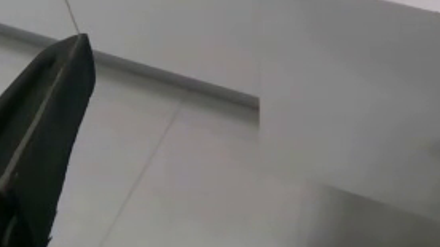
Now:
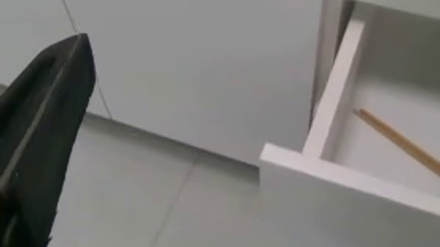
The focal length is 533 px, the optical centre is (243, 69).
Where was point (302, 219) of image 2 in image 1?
[318, 87]
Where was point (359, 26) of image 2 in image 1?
out of view
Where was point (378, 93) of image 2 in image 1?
out of view
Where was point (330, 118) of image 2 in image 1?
out of view
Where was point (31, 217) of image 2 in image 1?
on the gripper
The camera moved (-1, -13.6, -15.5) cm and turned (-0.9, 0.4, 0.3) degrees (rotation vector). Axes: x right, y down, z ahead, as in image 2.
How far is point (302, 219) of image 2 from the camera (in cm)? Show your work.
In image 1: (318, 87)
Lens distortion: small
Without the rotation = (318, 87) rotated by (0.9, -0.4, -0.3) degrees = (314, 78)
Disparity in y = 78 - 219 = -141 px
Pixels from centre = 78 - 69 = 9 px
Depth = (focal length * move down - pixels from centre * move ahead) / disparity = (533 * (-13.6) - 9 * (-15.5)) / (-141) = (-7248.8 - (-139.5)) / (-141) = -7109.3 / (-141) = 50.4 cm
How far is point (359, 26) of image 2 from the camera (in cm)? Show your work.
In image 1: out of view, so can't triangulate
Depth by eye ~ 59.9 cm
